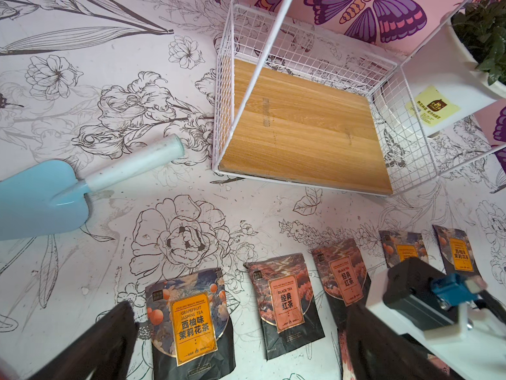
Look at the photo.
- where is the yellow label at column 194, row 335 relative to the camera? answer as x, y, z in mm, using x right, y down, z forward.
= -44, 127, 205
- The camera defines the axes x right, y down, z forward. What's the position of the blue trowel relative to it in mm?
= -193, 12, 204
